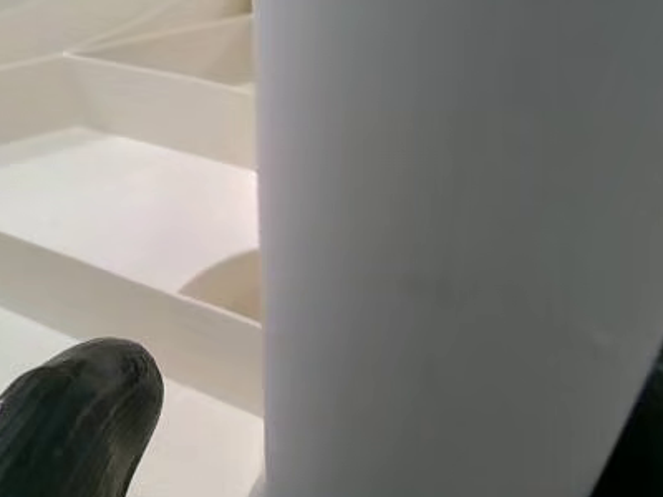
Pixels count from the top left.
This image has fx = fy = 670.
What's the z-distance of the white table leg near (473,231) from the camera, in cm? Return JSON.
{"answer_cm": 5}
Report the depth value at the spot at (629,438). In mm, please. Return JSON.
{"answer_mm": 69}
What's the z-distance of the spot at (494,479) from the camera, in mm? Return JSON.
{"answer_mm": 58}
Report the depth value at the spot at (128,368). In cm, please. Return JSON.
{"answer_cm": 8}
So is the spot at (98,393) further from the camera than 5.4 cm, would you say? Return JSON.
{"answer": true}
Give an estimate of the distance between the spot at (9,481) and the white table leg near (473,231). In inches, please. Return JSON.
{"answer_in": 2}
